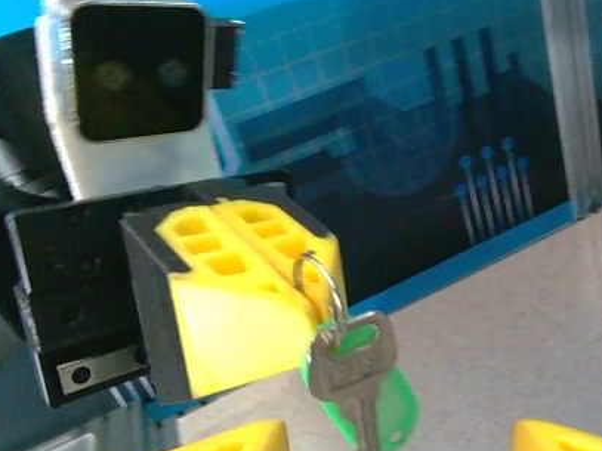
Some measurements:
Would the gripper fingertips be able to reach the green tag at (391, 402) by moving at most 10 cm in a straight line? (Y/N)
Y
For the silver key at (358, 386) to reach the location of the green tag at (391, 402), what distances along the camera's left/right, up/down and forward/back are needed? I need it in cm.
right: 0.8 / down: 0.5 / forward: 0.5
